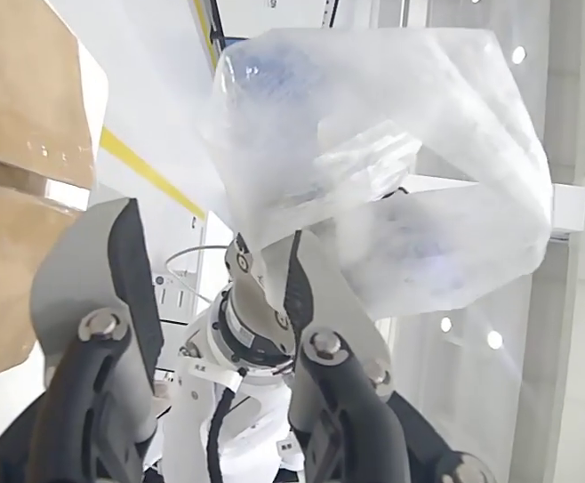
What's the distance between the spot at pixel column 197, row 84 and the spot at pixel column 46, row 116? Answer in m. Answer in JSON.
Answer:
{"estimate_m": 3.779}
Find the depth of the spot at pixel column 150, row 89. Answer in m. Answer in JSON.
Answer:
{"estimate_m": 2.564}
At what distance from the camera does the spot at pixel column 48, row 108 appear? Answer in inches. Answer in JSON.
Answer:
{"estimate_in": 8.9}
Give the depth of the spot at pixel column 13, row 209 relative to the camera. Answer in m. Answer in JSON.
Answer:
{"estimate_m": 0.201}
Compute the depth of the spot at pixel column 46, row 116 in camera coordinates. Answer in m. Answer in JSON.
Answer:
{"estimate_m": 0.223}
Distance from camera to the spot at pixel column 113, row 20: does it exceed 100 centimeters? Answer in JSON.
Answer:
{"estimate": true}
